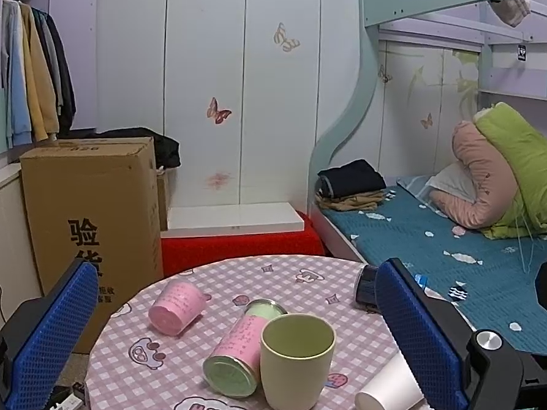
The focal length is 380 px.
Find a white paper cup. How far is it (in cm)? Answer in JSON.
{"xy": [390, 392], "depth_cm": 31.6}
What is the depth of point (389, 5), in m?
1.57
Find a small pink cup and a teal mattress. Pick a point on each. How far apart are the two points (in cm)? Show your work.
Small pink cup: pixel (179, 301), depth ≈ 51.0 cm
Teal mattress: pixel (486, 276), depth ≈ 107.4 cm
Offset across the image ≈ 99.0 cm
Depth offset = 107.4 - 51.0 = 56.4 cm
Distance = √(offset across the image² + depth offset²) = √(99.0² + 56.4²) = 113.9 cm
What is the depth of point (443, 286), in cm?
106.4
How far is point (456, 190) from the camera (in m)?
1.61
